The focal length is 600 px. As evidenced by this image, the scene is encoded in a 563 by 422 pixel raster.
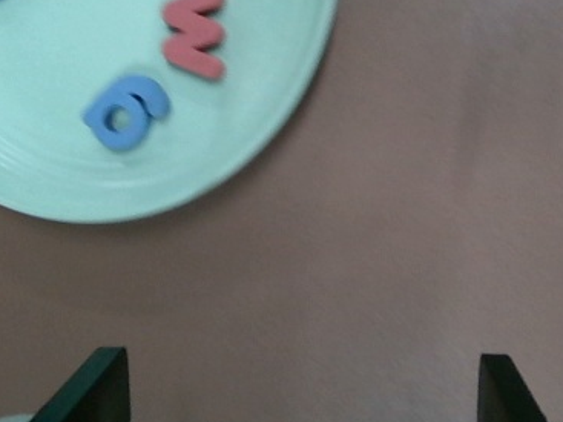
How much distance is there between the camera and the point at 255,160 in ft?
0.81

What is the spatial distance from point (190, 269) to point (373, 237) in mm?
79

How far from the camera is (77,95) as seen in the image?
258 mm

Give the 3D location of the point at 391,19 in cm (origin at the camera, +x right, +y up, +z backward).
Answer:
(4.3, 7.5, -22.5)

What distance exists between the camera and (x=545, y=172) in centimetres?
22.1

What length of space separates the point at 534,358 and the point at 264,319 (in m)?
0.11

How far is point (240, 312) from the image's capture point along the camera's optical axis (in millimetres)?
257

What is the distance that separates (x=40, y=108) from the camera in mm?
262

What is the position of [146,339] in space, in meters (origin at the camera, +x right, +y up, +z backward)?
(-0.057, -0.055, -0.269)

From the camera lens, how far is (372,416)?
0.25m

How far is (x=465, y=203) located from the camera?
22.9 centimetres

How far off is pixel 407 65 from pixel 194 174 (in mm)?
94

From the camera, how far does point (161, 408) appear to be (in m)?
0.27

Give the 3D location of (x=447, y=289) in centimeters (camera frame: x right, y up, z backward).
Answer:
(6.6, -3.1, -23.6)

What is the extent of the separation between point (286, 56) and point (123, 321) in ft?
0.44

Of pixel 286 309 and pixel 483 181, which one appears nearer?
pixel 483 181

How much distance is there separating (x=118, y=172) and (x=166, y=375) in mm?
90

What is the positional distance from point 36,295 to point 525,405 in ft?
0.73

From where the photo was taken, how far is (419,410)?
0.25m

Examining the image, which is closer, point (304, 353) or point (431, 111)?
point (431, 111)

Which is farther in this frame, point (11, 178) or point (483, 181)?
point (11, 178)
